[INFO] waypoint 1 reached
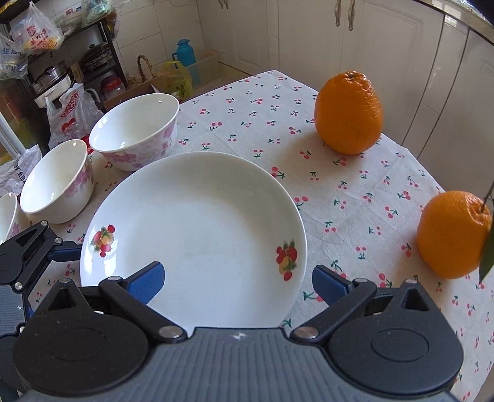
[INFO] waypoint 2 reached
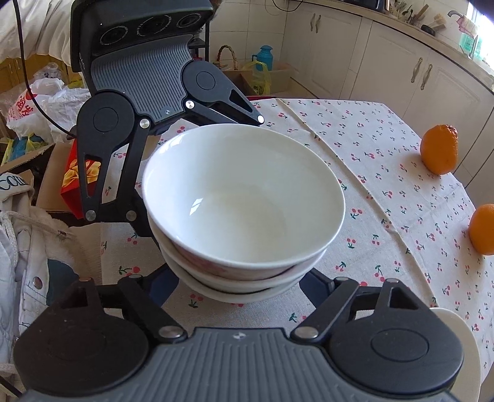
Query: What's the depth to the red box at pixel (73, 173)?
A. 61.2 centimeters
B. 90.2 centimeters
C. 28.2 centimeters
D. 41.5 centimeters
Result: D
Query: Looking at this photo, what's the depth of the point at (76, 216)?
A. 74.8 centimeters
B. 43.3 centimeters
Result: B
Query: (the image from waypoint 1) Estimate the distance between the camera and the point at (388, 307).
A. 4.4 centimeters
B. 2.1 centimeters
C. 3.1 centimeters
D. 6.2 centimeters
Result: D
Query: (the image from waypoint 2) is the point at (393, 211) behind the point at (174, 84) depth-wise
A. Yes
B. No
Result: A
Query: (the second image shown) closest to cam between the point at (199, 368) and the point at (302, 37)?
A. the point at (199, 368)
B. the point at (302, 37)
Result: A
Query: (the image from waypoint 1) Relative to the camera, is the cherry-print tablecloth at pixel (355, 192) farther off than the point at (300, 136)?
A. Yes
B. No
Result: B
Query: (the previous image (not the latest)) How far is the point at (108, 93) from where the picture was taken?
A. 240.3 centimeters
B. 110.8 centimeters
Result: B
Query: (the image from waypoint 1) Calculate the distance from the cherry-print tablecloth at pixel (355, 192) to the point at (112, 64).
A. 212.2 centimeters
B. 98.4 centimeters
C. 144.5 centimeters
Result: C
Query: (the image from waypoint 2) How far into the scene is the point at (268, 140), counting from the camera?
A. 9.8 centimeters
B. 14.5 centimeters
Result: B
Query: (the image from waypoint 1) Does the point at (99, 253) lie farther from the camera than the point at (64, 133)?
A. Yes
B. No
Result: B
